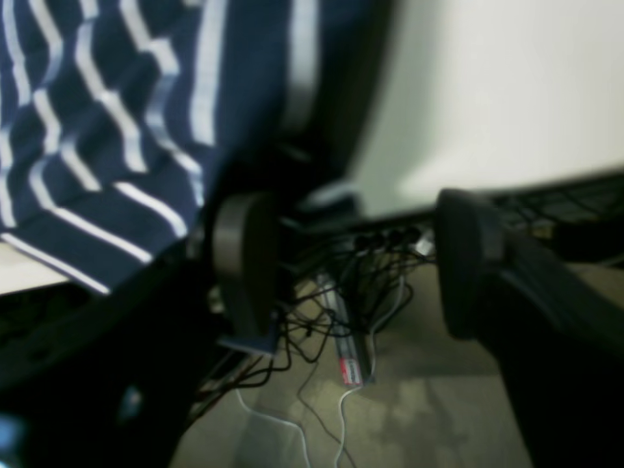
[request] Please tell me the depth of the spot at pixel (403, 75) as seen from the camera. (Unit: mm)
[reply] Approximately 113 millimeters
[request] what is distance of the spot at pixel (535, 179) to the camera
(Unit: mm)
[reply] Approximately 105 millimeters
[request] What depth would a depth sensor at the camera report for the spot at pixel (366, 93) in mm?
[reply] Approximately 108 millimeters
